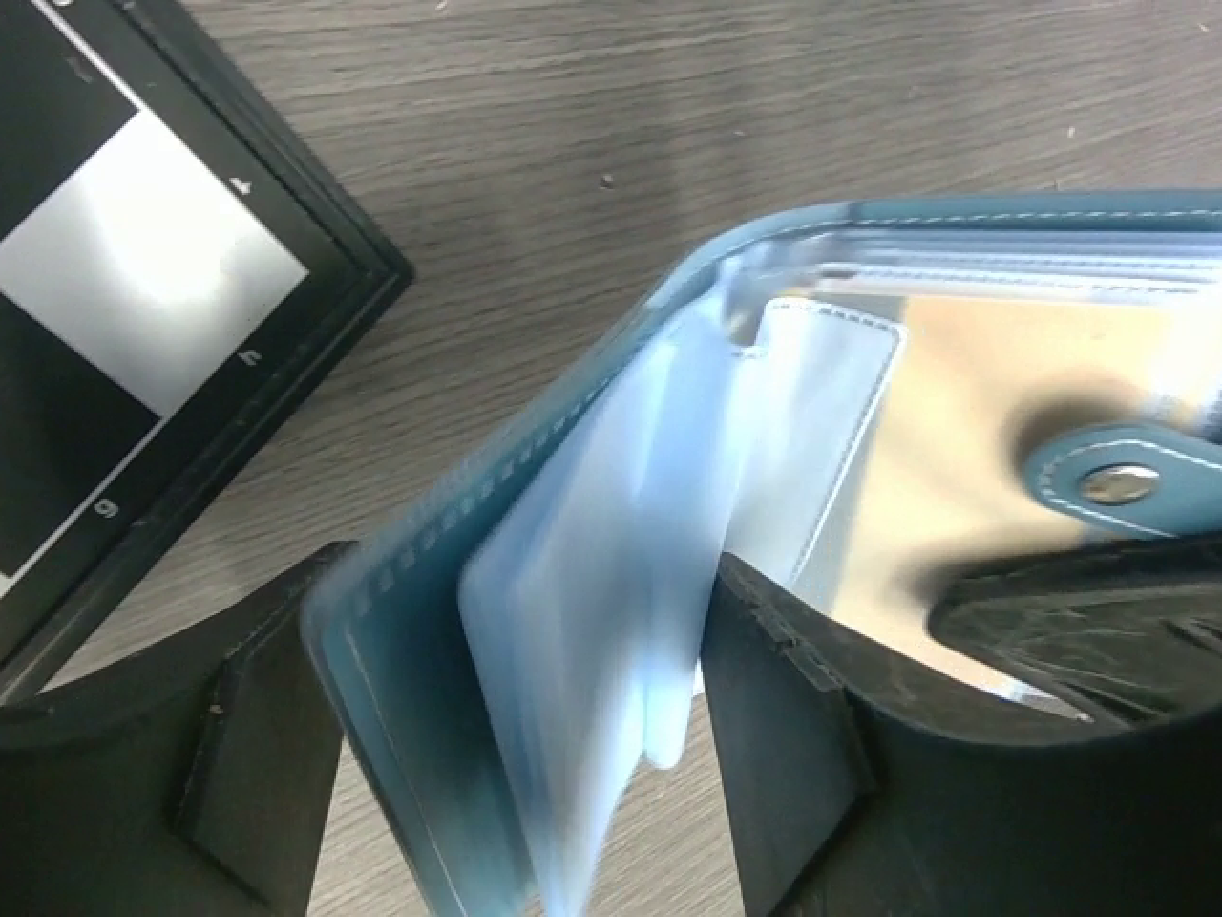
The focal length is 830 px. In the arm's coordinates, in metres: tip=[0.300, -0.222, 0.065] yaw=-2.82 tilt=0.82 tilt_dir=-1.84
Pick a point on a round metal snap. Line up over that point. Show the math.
Round metal snap: pixel (1116, 486)
Where the gripper would land: (522, 562)
Gap right in the image ≈ 0.062 m
Gap up in the image ≈ 0.021 m
Image right, in the arm's axes = (cos(yaw), sin(yaw)) = (cos(-2.82), sin(-2.82)) = (-0.949, -0.316)
Image up, in the arm's axes = (-sin(yaw), cos(yaw)) = (0.316, -0.949)
Move = gap right × image right + gap up × image up = 0.062 × (-0.949, -0.316) + 0.021 × (0.316, -0.949) = (-0.052, -0.040) m
Goal = tip + move = (0.300, -0.222) + (-0.052, -0.040) = (0.248, -0.262) m
Length of the move = √((-0.052)² + (-0.040)²) = 0.066 m
Lined up before moving (within 0.02 m)? 0.066 ≥ 0.02, so no
